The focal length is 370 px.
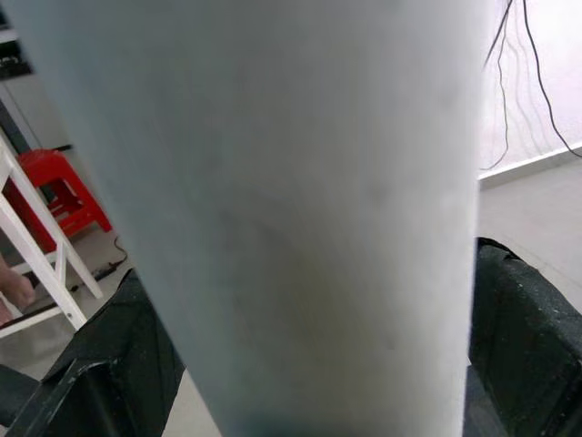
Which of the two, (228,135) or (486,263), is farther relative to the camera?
(486,263)

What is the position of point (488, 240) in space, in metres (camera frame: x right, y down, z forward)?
(0.045, 0.006, 0.083)

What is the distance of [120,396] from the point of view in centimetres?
6.1

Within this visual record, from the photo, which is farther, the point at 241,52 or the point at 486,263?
the point at 486,263

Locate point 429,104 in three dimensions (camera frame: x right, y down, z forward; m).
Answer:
(0.019, -0.015, 0.050)

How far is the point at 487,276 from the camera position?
0.245 feet

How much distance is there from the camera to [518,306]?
0.220 feet

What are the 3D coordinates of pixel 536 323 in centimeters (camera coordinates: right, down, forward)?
(4.2, 1.9, 6.3)

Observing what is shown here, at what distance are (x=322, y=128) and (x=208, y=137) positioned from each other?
0.016m

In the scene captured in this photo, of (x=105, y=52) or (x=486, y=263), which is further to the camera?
(x=486, y=263)

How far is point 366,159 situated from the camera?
46 mm

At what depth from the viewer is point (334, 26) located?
0.120 ft

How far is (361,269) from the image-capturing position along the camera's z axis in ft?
0.137

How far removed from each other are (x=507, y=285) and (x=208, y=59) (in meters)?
0.066

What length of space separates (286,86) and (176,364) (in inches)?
2.51

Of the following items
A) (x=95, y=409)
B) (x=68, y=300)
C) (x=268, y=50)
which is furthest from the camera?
(x=68, y=300)

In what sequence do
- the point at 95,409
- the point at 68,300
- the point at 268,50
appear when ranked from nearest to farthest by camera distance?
the point at 268,50 → the point at 95,409 → the point at 68,300

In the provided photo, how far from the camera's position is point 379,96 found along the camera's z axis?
0.042m

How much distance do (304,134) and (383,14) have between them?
1.6cm

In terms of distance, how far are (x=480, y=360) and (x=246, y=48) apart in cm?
7.6

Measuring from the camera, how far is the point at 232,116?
1.60 inches

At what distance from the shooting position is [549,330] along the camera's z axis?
2.37 inches
